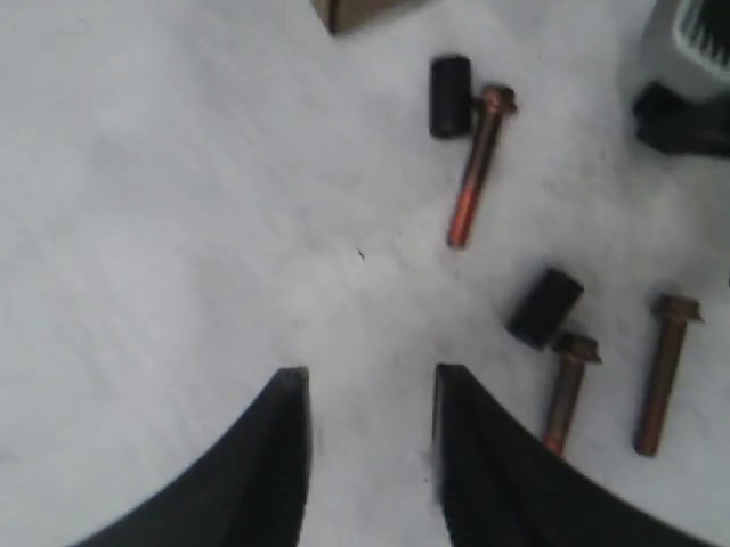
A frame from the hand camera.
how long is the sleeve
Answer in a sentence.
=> In the real world, the longest dimension of the sleeve is about 0.039 meters.
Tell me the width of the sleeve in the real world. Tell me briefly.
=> The width across the sleeve works out to 0.020 meters.
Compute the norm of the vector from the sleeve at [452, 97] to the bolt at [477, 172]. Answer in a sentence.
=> The distance from the sleeve to the bolt is 0.038 meters.
